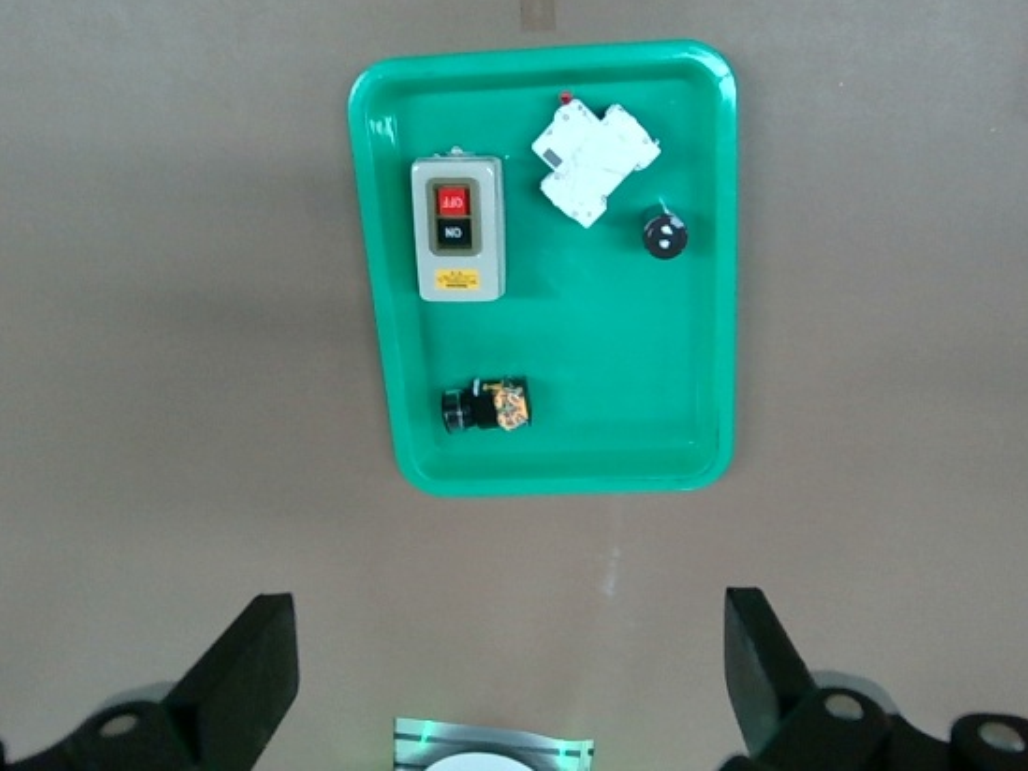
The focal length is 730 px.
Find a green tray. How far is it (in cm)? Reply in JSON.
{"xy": [618, 335], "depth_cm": 56.3}
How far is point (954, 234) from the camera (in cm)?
52.7
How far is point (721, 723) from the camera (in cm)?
67.8
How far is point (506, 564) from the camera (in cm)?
63.4
